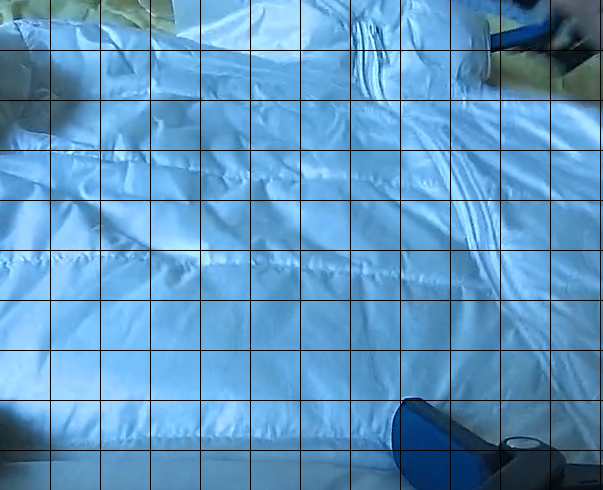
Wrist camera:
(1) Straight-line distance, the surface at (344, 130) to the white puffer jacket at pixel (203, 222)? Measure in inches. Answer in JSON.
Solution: {"answer_in": 4.1}
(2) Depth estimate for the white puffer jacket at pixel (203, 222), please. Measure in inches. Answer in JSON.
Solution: {"answer_in": 7.9}
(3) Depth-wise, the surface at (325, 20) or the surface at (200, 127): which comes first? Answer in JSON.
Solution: {"answer": "surface at (200, 127)"}
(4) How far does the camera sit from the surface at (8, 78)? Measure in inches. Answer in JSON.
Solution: {"answer_in": 8.6}
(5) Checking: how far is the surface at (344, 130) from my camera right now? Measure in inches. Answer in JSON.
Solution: {"answer_in": 10.9}
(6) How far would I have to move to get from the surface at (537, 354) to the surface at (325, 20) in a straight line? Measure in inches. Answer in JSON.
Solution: {"answer_in": 8.8}
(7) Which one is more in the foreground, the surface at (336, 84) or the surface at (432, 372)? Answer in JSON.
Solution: {"answer": "surface at (432, 372)"}
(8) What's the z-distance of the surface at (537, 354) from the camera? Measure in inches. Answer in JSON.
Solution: {"answer_in": 7.5}
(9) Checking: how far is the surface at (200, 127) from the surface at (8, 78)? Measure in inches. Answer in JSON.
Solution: {"answer_in": 3.2}
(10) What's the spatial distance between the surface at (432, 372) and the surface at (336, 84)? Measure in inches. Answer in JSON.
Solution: {"answer_in": 7.5}
